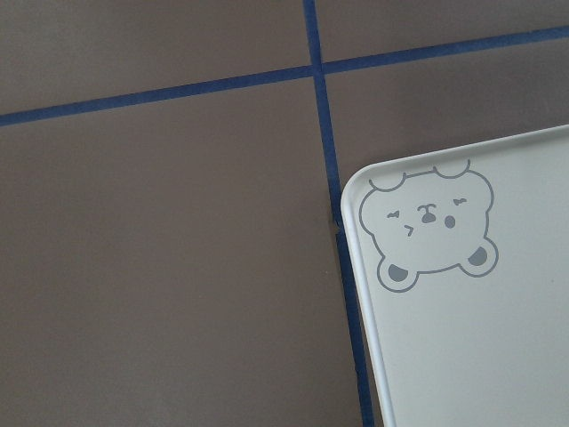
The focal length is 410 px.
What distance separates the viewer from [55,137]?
362 mm

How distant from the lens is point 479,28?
0.35 m

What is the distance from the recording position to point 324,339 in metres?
0.35

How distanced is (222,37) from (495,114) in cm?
24.2

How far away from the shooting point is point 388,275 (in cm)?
35.0

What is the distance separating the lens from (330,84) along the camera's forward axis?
0.35 metres

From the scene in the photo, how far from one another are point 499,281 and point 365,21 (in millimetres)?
247

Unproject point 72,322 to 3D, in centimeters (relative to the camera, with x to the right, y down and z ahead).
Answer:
(-18.7, 9.4, 36.3)

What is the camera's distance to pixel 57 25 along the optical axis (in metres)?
0.36

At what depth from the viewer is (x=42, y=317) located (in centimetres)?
36.4

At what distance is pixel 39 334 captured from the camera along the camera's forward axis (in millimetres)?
364

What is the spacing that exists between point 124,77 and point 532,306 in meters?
0.40

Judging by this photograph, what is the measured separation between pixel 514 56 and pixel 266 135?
0.22 m

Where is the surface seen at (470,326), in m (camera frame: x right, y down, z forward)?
(0.156, 0.093, 0.348)

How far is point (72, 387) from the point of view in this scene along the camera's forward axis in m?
0.36

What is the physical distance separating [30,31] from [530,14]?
43.2 cm

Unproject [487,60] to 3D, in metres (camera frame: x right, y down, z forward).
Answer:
(0.172, -0.131, 0.349)

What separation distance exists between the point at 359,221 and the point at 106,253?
0.22 m
